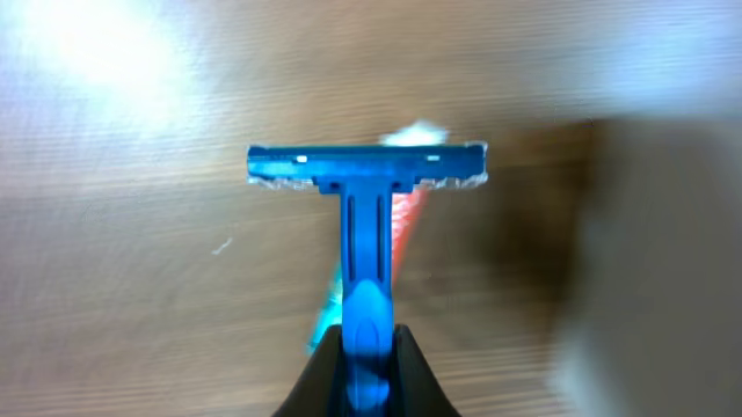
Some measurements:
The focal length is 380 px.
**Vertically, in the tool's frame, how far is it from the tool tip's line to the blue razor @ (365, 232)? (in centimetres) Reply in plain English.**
The up/down move of the end effector in its own frame that lines it up with the blue razor @ (365, 232) is 3.5 cm up.

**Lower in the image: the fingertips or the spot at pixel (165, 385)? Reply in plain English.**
The spot at pixel (165, 385) is lower in the image.

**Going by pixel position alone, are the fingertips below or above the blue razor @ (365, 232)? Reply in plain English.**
In the image, the fingertips are below the blue razor @ (365, 232).

